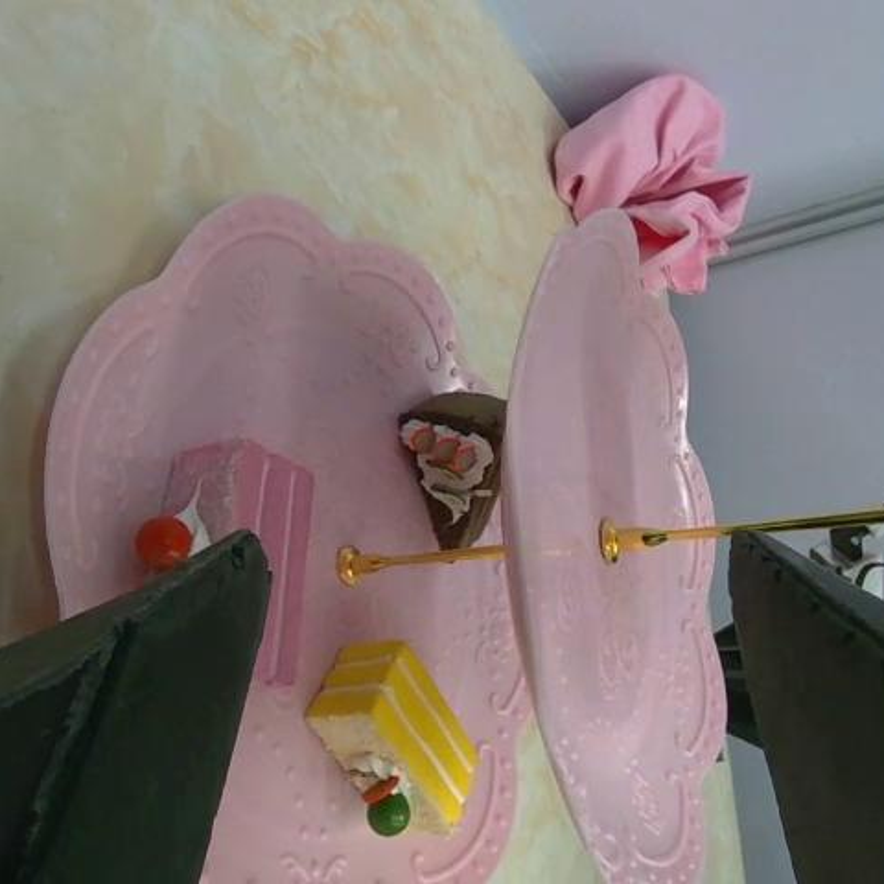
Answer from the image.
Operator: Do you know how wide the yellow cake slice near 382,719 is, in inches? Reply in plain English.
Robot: I'd put it at 1.6 inches.
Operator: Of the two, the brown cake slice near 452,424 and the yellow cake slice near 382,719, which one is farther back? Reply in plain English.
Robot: The brown cake slice is further.
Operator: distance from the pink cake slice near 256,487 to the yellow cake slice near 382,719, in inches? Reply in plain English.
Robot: approx 3.4 inches
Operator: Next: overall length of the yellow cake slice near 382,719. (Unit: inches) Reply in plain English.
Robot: Somewhere around 2.9 inches.
